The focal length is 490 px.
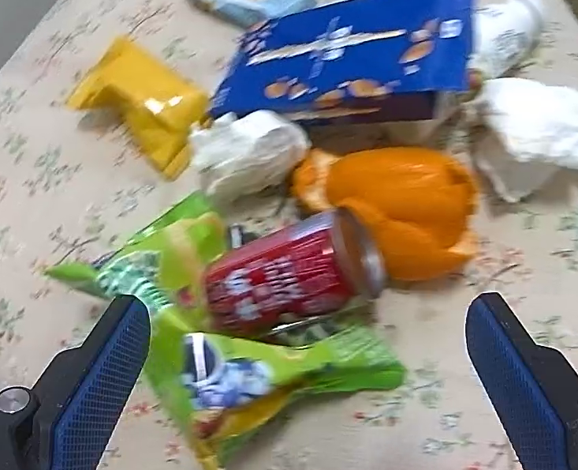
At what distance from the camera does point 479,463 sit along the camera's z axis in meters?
0.243

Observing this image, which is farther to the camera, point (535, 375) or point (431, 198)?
point (431, 198)

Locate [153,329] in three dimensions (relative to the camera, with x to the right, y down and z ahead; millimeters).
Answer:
(-60, 43, 210)

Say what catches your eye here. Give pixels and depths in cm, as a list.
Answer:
- blue biscuit box [352, 62]: 27.1 cm
- yellow packet [143, 98]: 32.3 cm
- red soda can [291, 276]: 23.2 cm
- white bottle [510, 28]: 29.6 cm

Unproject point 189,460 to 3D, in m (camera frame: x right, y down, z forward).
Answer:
(-0.060, 0.137, 0.269)

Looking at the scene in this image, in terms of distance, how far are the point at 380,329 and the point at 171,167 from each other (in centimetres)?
17.9

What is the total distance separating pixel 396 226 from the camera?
0.845 ft

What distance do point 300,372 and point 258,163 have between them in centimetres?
12.6

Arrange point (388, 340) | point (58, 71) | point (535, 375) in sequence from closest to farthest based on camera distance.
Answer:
1. point (535, 375)
2. point (388, 340)
3. point (58, 71)

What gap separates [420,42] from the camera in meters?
0.249

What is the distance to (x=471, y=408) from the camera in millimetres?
255

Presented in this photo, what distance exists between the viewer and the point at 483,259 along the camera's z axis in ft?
0.936

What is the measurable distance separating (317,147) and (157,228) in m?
0.120

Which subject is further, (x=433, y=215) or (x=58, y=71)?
(x=58, y=71)

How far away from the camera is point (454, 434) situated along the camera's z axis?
251 mm

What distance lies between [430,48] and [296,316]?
15.9cm

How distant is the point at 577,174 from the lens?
0.293m

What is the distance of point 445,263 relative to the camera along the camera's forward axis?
0.825ft
